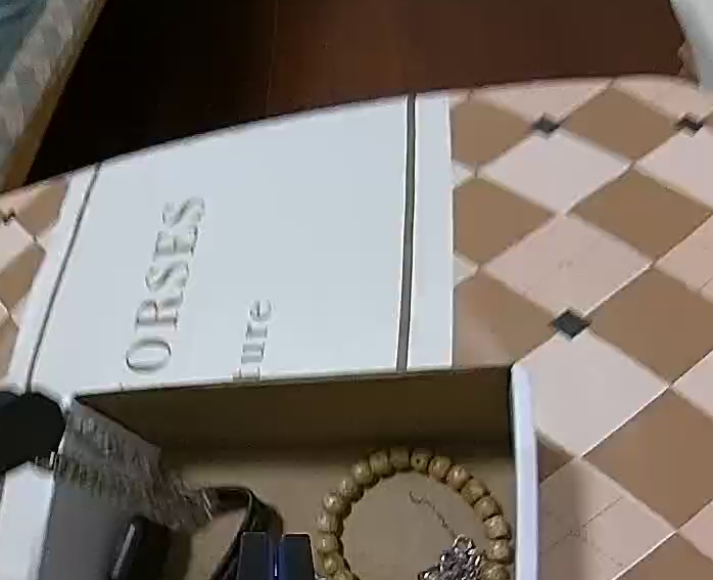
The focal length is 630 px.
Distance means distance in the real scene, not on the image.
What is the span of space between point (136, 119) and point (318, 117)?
98.9 cm

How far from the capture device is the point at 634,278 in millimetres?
272

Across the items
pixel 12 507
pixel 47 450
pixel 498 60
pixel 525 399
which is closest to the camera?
pixel 47 450

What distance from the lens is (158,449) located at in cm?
28.4

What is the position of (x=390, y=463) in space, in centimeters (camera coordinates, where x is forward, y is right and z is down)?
(25.2, 1.5, 7.1)

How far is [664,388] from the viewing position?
24.2cm

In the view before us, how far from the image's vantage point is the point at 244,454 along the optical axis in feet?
0.91

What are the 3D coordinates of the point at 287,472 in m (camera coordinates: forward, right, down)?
(0.267, -0.030, 0.079)

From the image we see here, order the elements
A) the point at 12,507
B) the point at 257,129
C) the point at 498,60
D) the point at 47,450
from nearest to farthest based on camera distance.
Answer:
the point at 47,450 → the point at 12,507 → the point at 257,129 → the point at 498,60

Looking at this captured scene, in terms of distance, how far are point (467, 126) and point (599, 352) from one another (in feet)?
0.50

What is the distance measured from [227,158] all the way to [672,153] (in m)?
0.26

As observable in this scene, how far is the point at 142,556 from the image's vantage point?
0.24m

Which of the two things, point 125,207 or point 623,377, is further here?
point 125,207

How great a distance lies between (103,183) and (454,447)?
0.31 metres

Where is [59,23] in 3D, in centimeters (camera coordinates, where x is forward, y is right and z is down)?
(68.3, -35.5, -35.2)

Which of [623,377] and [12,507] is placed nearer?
[623,377]

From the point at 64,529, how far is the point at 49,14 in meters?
0.69

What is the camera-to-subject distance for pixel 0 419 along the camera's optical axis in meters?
0.14

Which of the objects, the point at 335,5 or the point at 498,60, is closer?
the point at 498,60

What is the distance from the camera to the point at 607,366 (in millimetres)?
255

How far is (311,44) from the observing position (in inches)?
47.00

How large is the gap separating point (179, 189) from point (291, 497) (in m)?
0.22

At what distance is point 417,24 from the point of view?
1145 mm
